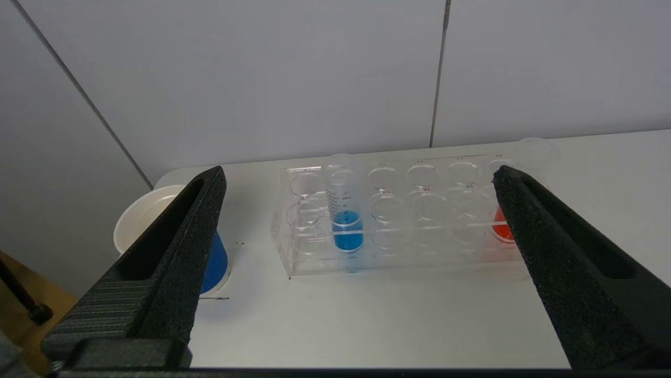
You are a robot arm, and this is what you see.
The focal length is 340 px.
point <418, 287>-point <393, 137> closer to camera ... Point <418, 287>
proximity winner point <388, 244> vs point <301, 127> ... Point <388, 244>
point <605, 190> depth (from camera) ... 38.7 centimeters
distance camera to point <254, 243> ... 39.1 centimeters
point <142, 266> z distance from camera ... 8.0 centimeters
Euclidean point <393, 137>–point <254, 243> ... 22.3 centimeters
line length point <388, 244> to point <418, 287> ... 5.3 centimeters
